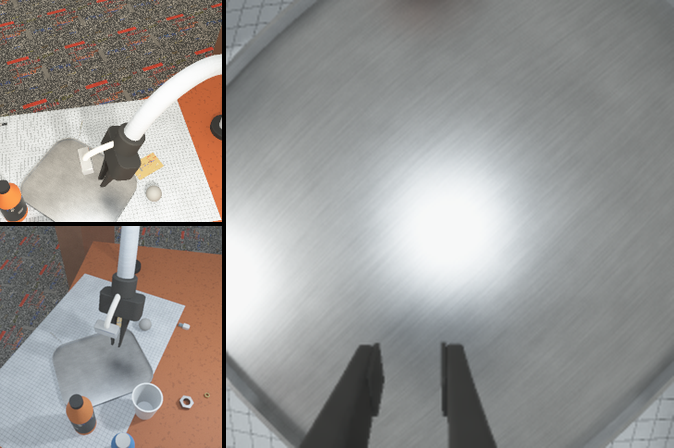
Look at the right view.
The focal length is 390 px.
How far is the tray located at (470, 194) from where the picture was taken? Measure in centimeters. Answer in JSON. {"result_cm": 15.1}
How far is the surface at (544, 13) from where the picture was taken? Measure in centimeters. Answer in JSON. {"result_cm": 15.4}
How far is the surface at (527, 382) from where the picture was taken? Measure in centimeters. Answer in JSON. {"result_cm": 14.8}
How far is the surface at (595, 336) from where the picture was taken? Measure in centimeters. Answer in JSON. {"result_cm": 14.9}
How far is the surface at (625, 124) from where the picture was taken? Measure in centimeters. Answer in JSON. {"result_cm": 15.3}
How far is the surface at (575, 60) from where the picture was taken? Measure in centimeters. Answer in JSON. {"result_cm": 15.4}
